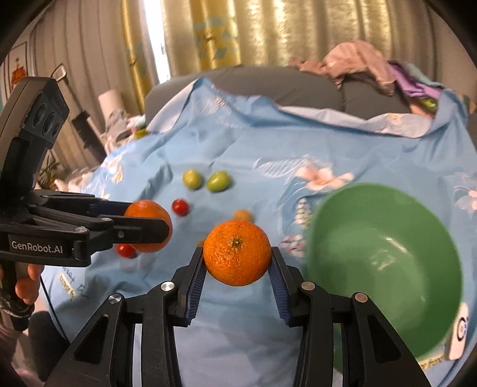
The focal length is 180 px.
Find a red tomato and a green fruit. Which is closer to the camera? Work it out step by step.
Red tomato: at (179, 204), depth ≈ 28.6 cm
Green fruit: at (219, 182), depth ≈ 31.6 cm
Depths: 28.6 < 31.6
Closer to the camera: red tomato
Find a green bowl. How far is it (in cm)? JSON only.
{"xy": [375, 242], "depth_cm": 19.5}
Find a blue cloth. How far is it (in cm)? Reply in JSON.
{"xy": [237, 341], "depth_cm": 13.2}
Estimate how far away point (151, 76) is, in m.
0.817
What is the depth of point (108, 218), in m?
0.091
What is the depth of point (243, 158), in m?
0.351
